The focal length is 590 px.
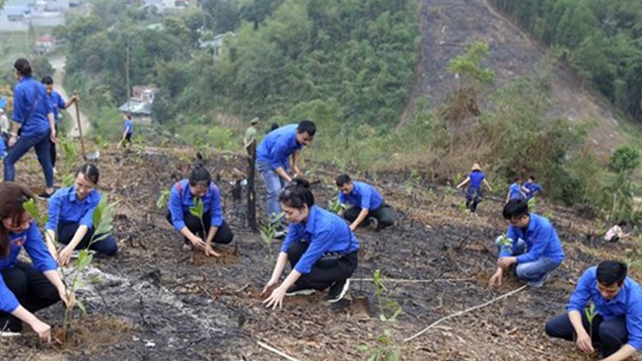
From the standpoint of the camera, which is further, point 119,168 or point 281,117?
point 281,117

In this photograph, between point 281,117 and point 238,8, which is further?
point 238,8

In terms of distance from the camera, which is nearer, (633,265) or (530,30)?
(633,265)

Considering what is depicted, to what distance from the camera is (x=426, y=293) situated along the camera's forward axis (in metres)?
5.34

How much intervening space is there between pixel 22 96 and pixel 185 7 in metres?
56.5

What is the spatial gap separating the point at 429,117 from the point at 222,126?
16469 millimetres

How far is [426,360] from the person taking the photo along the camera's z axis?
390 centimetres

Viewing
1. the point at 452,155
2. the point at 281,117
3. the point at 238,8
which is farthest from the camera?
the point at 238,8

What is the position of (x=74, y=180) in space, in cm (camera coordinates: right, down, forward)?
(-214, 0, 505)

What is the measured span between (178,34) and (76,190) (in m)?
37.7

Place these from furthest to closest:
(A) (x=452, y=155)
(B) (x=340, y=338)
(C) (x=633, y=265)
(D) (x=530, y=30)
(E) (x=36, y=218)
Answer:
1. (D) (x=530, y=30)
2. (A) (x=452, y=155)
3. (C) (x=633, y=265)
4. (B) (x=340, y=338)
5. (E) (x=36, y=218)

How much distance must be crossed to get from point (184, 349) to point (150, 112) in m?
32.1

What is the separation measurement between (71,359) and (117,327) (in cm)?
44

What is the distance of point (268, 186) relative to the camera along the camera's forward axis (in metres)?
6.33

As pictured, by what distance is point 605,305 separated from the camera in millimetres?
4354

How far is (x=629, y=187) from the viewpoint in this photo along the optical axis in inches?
676

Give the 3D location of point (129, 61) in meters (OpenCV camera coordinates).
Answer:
(-11.97, -7.43, 36.50)

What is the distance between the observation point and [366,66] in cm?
3377

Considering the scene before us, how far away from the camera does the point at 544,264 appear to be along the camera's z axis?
18.7 ft

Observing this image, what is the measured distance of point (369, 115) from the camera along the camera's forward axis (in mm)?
32037

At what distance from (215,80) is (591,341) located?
32362 millimetres

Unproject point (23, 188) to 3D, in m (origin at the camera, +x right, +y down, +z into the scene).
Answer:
(-1.61, 0.05, 3.13)

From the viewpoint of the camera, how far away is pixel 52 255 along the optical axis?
3691 millimetres
